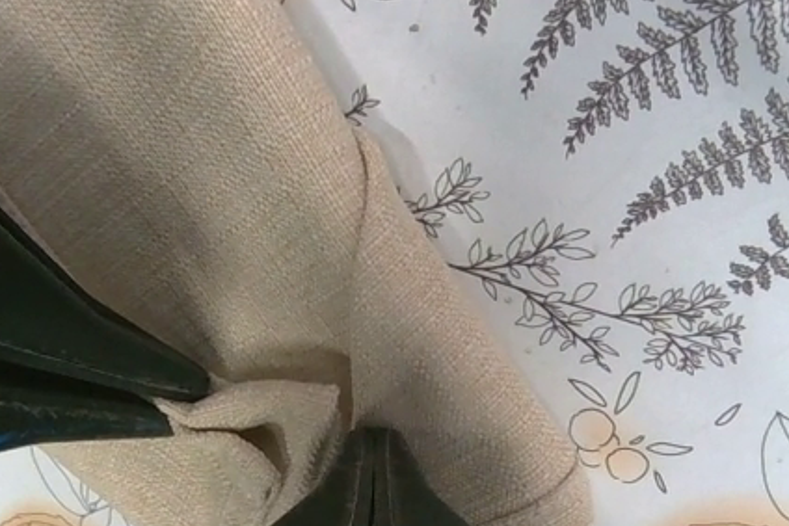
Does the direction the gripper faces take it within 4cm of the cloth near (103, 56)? no
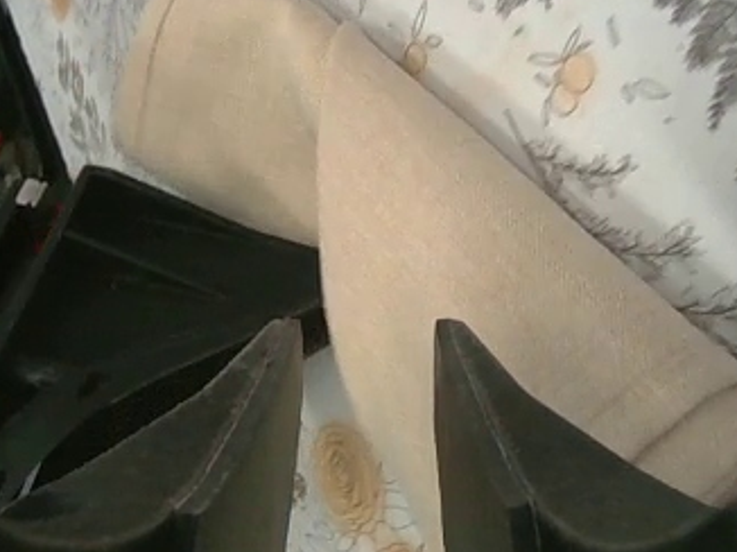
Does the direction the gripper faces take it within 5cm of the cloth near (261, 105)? no
